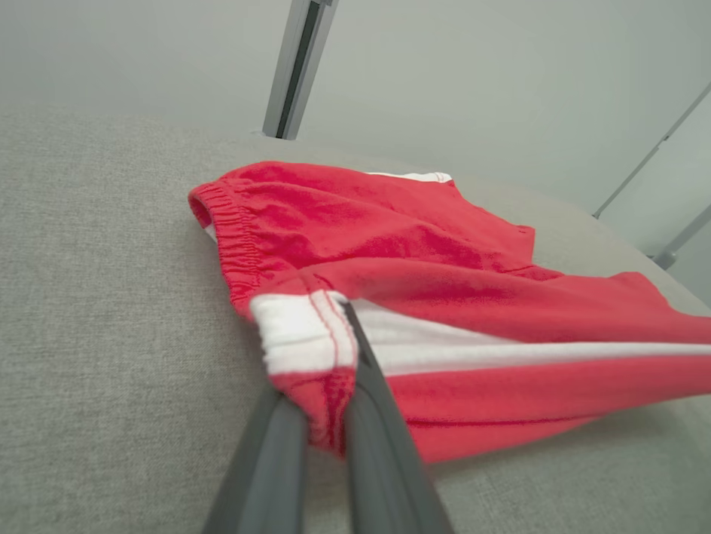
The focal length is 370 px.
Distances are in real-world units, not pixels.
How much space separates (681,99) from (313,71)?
0.995 meters

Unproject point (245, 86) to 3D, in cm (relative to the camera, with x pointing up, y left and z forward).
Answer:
(31.6, 19.3, 64.3)

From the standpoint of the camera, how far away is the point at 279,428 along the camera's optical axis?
64 millimetres

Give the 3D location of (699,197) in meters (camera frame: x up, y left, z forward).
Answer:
(0.228, -1.136, 1.247)

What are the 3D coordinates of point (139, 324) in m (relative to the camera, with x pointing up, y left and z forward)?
(-0.026, 0.097, 0.159)

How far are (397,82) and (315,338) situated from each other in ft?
2.465

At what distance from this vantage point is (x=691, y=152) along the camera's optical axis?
1131 mm

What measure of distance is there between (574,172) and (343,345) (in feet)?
3.931

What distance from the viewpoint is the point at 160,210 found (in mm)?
222

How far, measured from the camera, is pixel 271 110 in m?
0.692

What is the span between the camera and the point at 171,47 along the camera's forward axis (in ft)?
1.846

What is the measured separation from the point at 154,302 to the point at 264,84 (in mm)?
594

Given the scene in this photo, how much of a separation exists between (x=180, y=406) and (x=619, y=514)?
229mm

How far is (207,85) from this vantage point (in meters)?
0.619

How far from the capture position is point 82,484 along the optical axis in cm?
11.1

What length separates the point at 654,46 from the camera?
852 millimetres

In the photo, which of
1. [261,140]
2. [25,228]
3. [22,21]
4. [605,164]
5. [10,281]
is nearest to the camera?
[10,281]

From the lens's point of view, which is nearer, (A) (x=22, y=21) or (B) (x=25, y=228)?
(B) (x=25, y=228)

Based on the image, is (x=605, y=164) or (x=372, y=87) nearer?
(x=372, y=87)

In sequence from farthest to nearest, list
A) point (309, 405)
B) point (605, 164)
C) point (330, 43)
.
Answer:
point (605, 164) > point (330, 43) > point (309, 405)

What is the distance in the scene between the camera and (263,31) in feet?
1.954

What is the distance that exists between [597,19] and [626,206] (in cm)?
68.4
